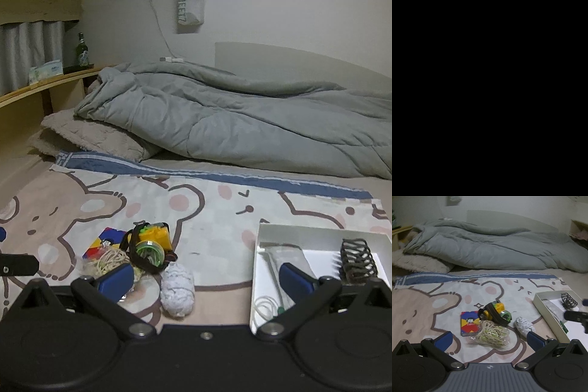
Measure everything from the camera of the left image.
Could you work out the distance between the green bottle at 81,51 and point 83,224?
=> 111.2 cm
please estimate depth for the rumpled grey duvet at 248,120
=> 67.1 cm
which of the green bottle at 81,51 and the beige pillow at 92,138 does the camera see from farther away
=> The green bottle
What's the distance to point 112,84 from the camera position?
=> 63.0 cm
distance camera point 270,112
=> 66.6 cm
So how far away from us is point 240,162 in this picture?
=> 65.4 cm
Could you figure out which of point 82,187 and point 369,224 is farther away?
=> Point 82,187
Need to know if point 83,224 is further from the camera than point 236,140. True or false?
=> False
